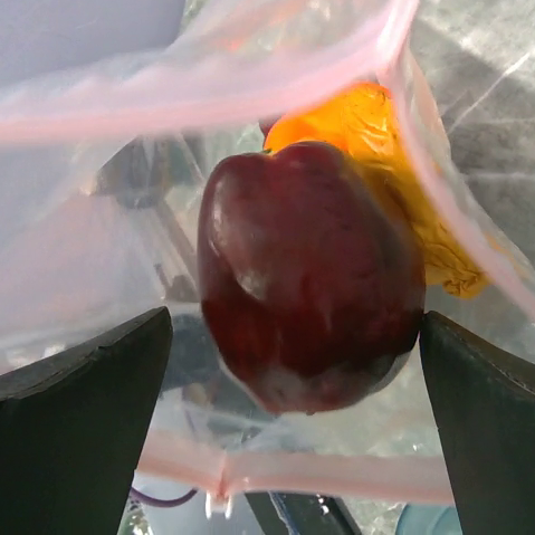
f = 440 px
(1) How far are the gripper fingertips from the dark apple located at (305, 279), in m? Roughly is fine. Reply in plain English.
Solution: Distance from the fingertips to the dark apple located at (305, 279): 0.04 m.
